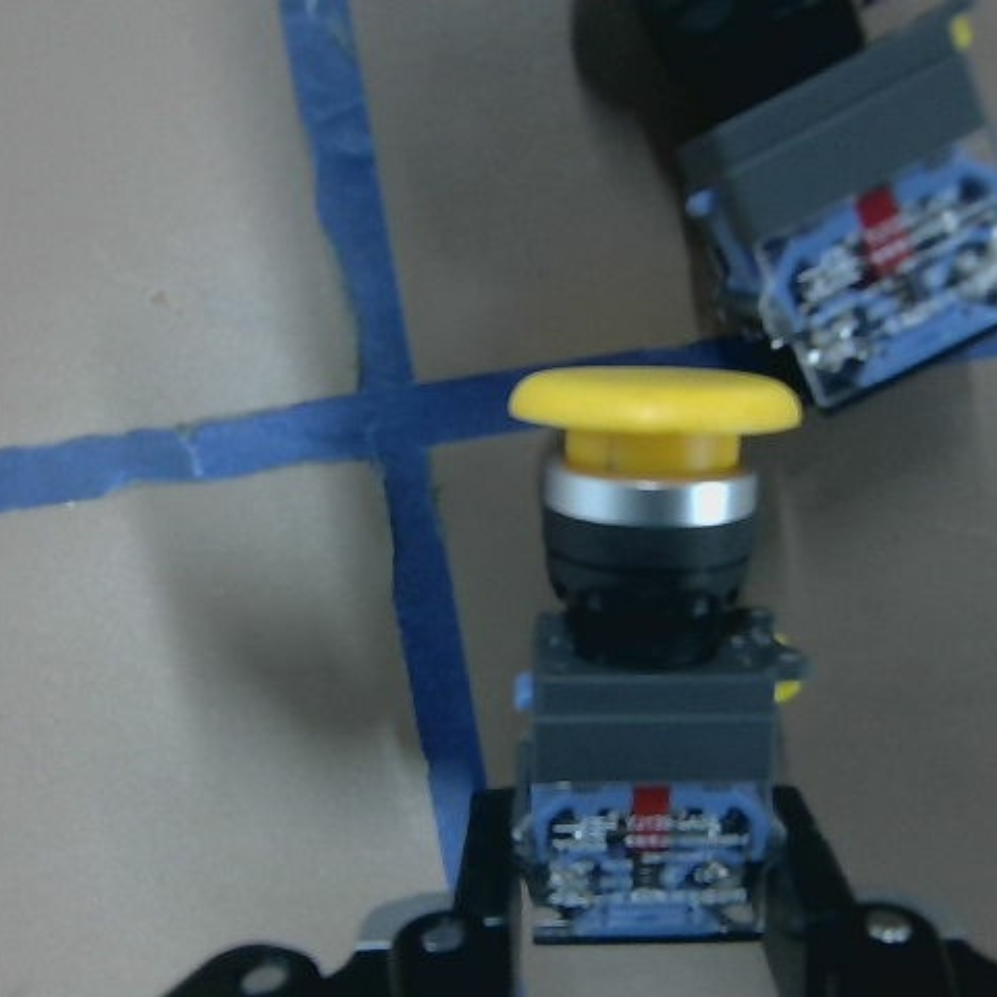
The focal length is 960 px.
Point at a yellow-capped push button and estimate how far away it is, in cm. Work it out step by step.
Location: (632, 420)
Opposite edges: (513, 416), (793, 426)
Size in the image = sqrt((793 - 513)**2 + (426 - 416)**2) = 280 px
Real size ~ 3.7 cm
Depth = focal length * real size / size in the image = 960 * 3.7 / 280 = 12.7 cm
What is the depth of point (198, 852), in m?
0.168
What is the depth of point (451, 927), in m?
0.113
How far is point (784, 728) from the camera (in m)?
0.168
